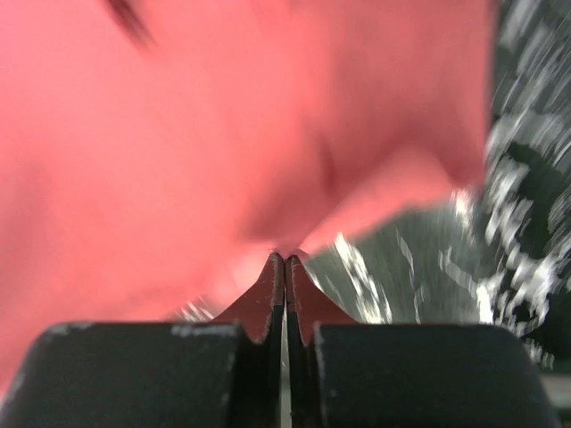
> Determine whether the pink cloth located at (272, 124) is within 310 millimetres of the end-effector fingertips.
Yep.
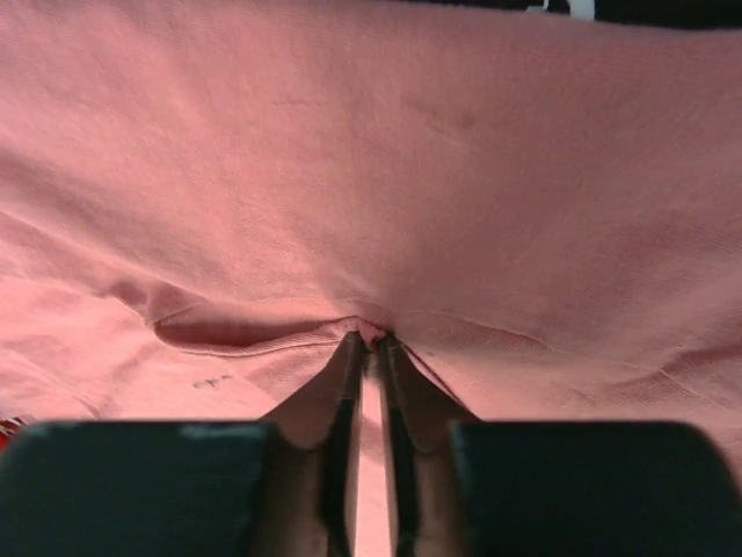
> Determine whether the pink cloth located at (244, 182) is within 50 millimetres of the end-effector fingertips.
Nope.
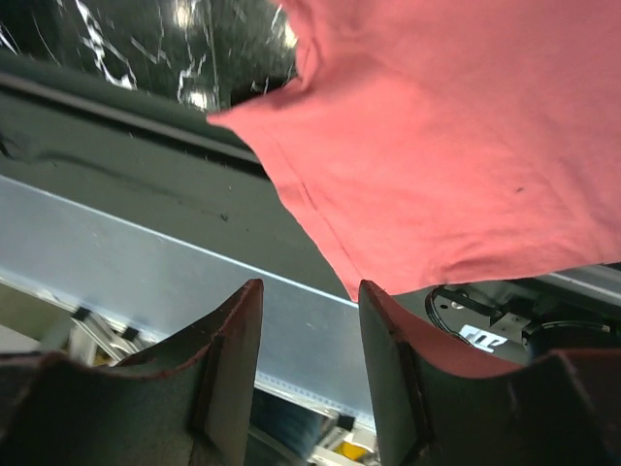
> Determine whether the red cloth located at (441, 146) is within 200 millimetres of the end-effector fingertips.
Yep.
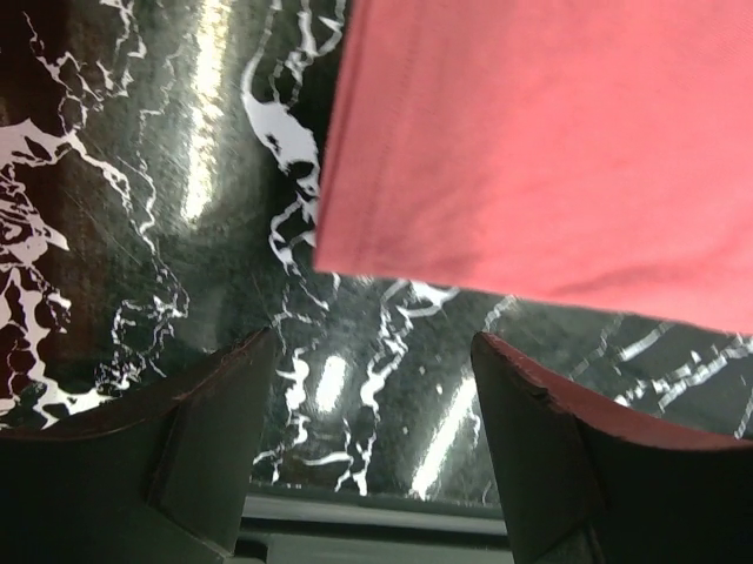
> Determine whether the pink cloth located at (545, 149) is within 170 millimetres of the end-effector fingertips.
Yep.
